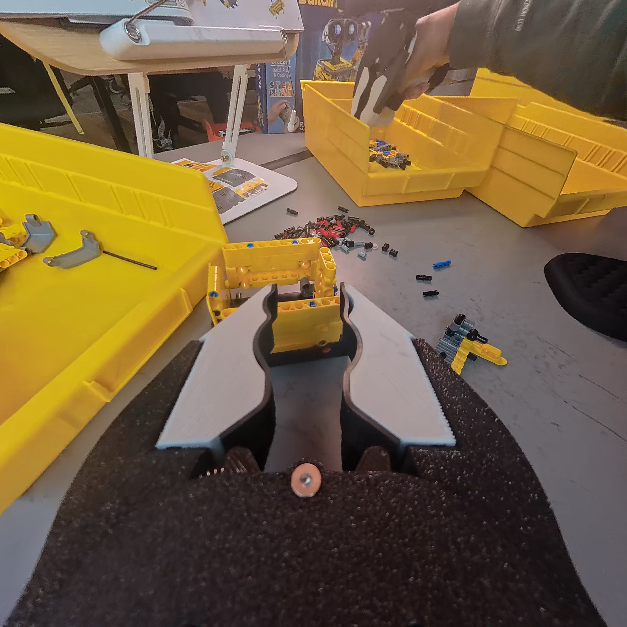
Camera distance of the spot at (273, 249)?
Answer: 7.5 inches
Kindly provide the distance between the spot at (453, 383) and the spot at (171, 154).
Answer: 22.7 inches
How far apart, point to point, are the spot at (395, 101) and the spot at (579, 221)?
Answer: 13.4 inches
Need depth of the spot at (448, 163) from the camera.
Answer: 17.5 inches
In this picture, how far from the camera is the spot at (579, 221)?
Answer: 16.2 inches
Let me know how far beyond the spot at (453, 383) the spot at (171, 154) sits along the viewing direction.
Answer: 15.4 inches
